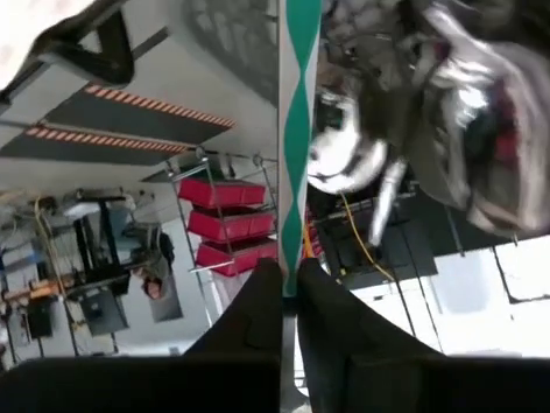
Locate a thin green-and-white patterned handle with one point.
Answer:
[289,126]

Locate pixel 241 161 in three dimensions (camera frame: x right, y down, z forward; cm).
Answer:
(-36.0, -47.1, 395.8)

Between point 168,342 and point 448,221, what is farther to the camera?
point 168,342

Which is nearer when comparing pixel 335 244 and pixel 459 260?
pixel 335 244

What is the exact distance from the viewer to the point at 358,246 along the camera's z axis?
2644mm

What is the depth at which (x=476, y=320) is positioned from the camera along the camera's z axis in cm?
327.0

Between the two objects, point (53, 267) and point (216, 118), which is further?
point (53, 267)

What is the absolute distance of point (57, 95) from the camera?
1814 mm

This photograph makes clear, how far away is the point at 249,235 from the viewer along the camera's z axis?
359.1 cm

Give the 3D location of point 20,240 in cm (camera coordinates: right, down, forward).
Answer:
(-241.9, 32.7, 335.9)

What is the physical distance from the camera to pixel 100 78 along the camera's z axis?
0.925ft

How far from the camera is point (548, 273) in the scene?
312.3cm

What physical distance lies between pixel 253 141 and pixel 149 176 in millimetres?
1133

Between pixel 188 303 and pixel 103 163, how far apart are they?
1.687 metres

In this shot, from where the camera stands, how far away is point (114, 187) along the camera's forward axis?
12.442 feet

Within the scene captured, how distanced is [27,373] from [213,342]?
0.102ft

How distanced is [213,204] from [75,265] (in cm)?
148.6

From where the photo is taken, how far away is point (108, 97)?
1.983m
